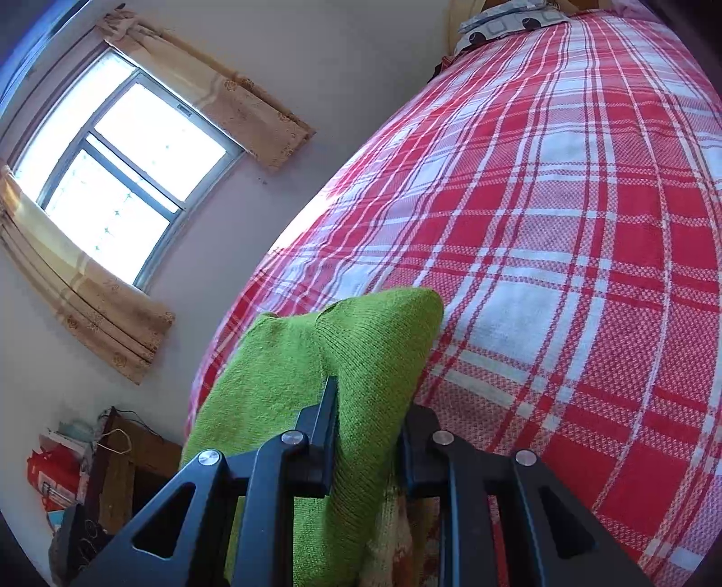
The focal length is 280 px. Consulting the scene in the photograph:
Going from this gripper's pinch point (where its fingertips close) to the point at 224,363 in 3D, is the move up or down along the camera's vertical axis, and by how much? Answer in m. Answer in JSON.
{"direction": "down", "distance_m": 0.045}

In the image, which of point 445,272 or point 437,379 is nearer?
point 437,379

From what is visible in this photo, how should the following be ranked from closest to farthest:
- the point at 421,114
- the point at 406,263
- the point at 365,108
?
the point at 406,263, the point at 421,114, the point at 365,108

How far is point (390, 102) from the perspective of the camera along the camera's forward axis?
1.349 m

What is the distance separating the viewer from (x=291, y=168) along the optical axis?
124.8cm

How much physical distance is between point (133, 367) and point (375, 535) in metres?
1.502

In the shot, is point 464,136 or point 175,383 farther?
point 175,383

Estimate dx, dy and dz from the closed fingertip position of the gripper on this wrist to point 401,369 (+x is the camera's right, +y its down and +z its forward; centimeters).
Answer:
(1.2, -1.7, -3.6)

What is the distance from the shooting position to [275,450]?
0.070 meters

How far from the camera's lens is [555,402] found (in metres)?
0.087

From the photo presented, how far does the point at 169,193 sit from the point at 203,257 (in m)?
0.393

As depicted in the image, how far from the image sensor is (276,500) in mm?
52

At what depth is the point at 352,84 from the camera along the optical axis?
4.005 feet

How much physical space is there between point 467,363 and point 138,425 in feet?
5.903

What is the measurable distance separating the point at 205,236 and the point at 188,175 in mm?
368

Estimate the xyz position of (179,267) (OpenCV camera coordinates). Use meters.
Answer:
(-0.899, -0.218, 1.134)

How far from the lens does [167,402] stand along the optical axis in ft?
3.873

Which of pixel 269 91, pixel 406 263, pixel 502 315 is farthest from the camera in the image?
pixel 269 91

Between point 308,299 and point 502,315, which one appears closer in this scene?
point 502,315

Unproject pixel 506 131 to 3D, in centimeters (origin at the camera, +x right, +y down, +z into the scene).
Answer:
(14.3, -17.9, 20.6)

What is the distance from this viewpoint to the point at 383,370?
3.62 inches

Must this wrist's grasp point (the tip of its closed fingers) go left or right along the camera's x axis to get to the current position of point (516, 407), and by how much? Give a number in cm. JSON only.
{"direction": "right", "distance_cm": 6.3}

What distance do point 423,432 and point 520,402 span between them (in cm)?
4.9

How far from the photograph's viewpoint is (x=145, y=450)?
104.8cm

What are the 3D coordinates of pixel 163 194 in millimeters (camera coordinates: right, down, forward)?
(-996, -585, 1031)

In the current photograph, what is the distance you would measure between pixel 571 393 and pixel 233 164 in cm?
149.8

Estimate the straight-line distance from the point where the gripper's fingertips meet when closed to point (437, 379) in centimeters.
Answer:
3.7
